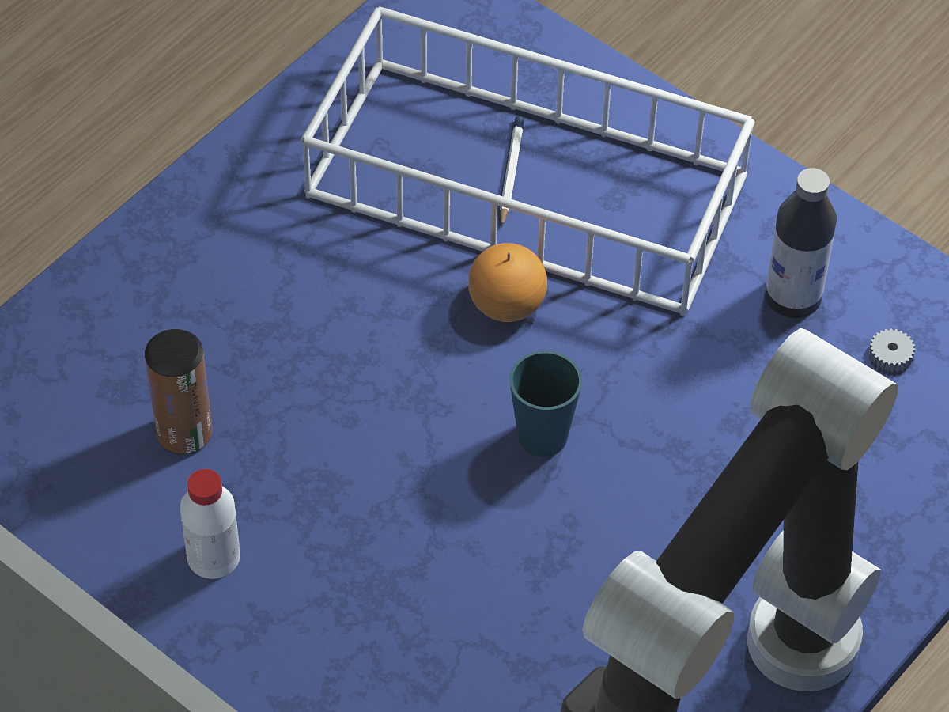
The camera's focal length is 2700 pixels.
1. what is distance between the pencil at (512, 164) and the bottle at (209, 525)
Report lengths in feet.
1.8
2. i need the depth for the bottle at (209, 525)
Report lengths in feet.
7.8
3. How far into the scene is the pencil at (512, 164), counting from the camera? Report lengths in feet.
9.0
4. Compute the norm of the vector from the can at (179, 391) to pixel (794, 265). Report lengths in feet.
2.0
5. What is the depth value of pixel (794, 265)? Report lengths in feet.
8.5
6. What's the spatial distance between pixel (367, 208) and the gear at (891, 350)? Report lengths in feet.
1.8
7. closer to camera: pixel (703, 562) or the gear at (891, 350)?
pixel (703, 562)
